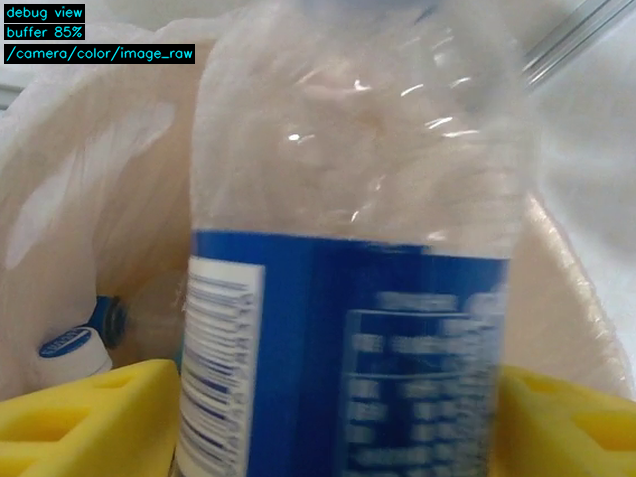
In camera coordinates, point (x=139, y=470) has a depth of 78 mm.
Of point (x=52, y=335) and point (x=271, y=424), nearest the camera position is point (x=271, y=424).
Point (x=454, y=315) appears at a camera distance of 69 mm.
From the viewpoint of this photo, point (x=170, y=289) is 273 mm away.
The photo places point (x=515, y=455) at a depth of 75 mm.
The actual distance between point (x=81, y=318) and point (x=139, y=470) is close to 185 mm.
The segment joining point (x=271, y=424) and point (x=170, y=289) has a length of 222 mm.
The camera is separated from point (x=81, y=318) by 237 mm.
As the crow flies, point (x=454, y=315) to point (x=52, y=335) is 216 mm.
